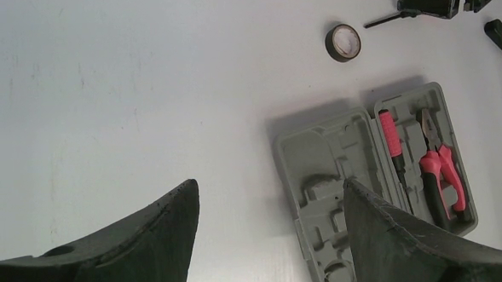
[INFO] the red-handled pliers offset left or right of the gripper (centimeters; positive means left): -20.3
[INFO] jaw tip to the grey case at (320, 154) distance (centimeters): 21.8
[INFO] axial distance tip to the red-handled pliers (centimeters): 16.1
